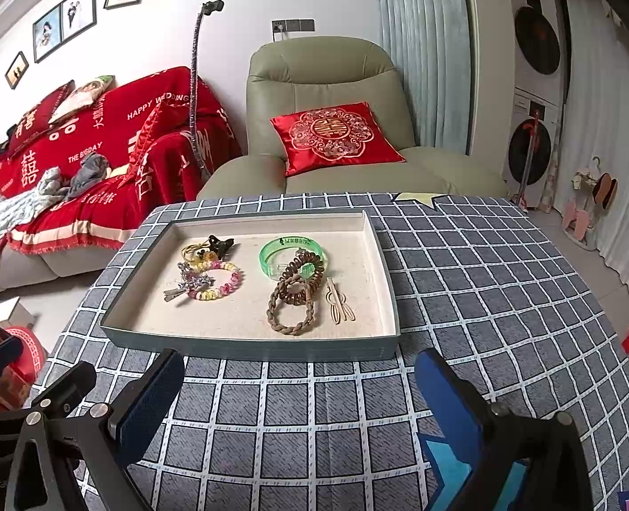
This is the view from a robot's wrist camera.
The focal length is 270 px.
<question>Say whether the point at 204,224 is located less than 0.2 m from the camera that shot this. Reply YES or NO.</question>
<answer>NO</answer>
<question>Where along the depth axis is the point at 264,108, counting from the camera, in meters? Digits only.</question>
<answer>1.099</answer>
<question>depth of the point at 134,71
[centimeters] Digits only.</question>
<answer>119.6</answer>
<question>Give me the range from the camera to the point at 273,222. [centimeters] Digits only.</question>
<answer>37.8</answer>
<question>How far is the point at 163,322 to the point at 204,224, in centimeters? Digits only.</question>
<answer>17.0</answer>
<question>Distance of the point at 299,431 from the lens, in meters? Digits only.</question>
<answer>0.173</answer>
